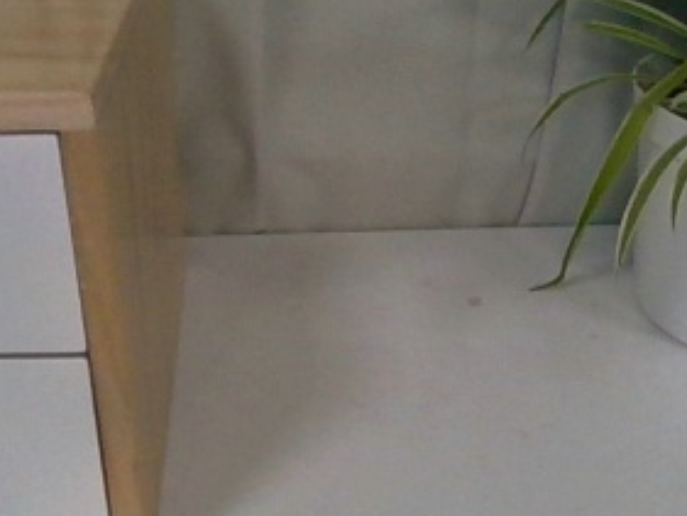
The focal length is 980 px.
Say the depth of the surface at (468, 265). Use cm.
61.9 cm

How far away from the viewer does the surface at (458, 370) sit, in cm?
52.6 cm

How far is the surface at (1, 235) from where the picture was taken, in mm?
301 mm

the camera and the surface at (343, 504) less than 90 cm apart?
yes

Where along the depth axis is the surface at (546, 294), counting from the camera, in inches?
23.3 in

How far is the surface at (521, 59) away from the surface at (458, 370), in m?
0.203 m

